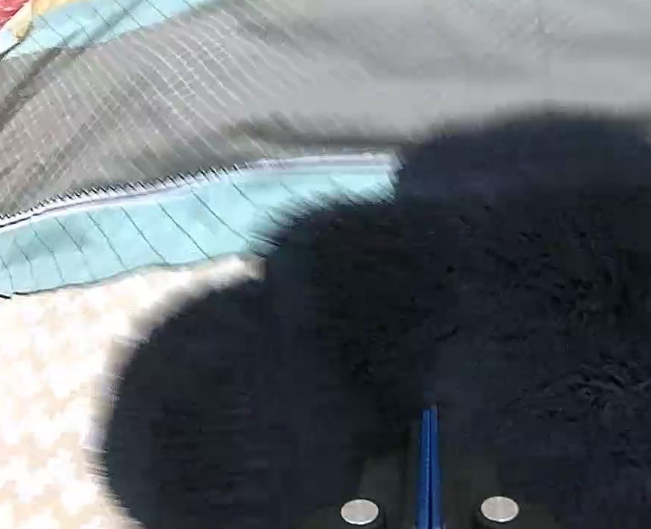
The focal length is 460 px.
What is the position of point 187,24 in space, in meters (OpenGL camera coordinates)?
(-0.157, 0.251, -0.420)

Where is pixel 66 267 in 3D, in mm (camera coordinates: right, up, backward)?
(-217, 3, -335)

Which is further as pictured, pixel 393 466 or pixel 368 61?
pixel 368 61

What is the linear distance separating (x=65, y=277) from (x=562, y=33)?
478 millimetres

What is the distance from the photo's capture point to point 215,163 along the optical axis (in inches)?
13.25

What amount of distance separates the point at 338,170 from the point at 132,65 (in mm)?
262

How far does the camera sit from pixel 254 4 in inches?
16.30

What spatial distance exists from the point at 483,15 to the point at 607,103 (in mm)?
141

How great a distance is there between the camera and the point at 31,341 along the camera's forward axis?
0.935ft

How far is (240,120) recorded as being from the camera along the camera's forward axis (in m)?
0.34

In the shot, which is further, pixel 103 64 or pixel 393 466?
pixel 103 64

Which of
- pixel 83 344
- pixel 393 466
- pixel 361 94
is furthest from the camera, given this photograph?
pixel 361 94

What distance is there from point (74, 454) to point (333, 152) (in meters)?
0.26

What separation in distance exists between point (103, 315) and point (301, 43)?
275mm

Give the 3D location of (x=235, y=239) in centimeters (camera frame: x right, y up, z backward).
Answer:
(-6.2, 1.8, -30.7)

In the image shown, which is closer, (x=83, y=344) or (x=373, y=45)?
(x=83, y=344)

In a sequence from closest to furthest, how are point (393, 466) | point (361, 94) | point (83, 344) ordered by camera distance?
point (393, 466) < point (83, 344) < point (361, 94)

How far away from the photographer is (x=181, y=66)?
385mm

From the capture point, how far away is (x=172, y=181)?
0.34 meters

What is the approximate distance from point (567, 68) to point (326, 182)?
232mm

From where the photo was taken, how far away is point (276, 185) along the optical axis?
1.069ft

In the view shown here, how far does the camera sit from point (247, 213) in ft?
1.04

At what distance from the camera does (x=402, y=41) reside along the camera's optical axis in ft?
1.19
